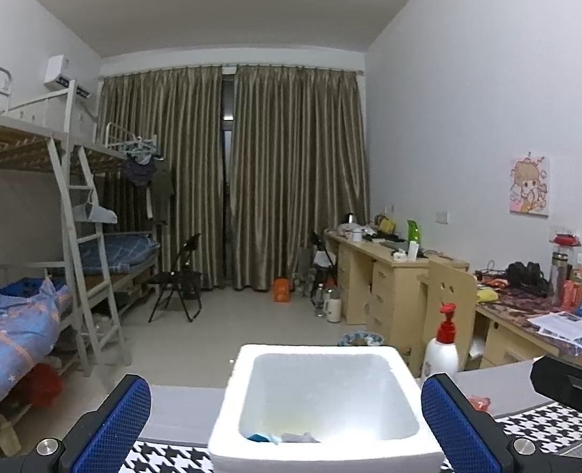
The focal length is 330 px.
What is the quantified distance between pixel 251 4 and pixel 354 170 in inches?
90.17

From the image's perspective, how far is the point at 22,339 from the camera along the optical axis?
3.004ft

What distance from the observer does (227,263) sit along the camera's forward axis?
12.990 ft

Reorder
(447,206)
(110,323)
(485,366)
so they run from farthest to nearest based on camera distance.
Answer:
(447,206) → (110,323) → (485,366)

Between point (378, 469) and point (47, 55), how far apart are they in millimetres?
3785

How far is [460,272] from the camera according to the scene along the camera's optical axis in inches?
45.41

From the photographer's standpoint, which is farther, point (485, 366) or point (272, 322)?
point (272, 322)

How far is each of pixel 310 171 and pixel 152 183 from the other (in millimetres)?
1804

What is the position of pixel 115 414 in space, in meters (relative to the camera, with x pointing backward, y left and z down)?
(-0.077, 0.053, 0.051)

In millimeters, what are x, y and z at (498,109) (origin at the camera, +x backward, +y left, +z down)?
(-1583, -1228, -808)

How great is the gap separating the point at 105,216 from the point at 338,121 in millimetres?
2973

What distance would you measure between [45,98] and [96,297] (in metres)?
1.376

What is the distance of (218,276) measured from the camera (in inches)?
152.52

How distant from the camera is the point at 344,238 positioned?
3010mm

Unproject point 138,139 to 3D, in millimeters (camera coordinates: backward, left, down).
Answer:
(-2905, 1485, -993)

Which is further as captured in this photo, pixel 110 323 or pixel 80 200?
pixel 110 323

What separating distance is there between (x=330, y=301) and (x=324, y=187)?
153.0 cm

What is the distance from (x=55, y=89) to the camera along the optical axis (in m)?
2.468

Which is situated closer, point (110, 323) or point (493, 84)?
point (493, 84)

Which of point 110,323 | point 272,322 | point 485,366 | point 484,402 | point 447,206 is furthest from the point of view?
point 272,322

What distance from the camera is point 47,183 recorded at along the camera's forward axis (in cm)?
258.8

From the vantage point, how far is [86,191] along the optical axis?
1676 millimetres

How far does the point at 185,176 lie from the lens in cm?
368.1
